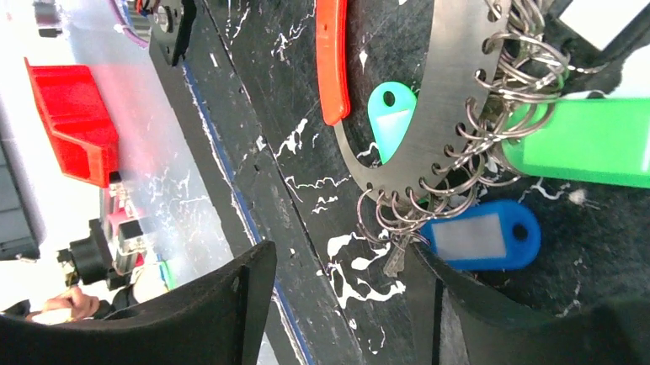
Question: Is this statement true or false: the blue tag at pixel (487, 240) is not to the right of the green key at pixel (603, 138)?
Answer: true

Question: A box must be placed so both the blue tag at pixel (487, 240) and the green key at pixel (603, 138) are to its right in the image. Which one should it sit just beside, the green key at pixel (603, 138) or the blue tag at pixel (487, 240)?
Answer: the blue tag

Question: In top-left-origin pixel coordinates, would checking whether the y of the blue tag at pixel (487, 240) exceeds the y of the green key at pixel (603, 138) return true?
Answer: yes

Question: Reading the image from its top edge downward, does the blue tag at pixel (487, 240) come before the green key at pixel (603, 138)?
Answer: no

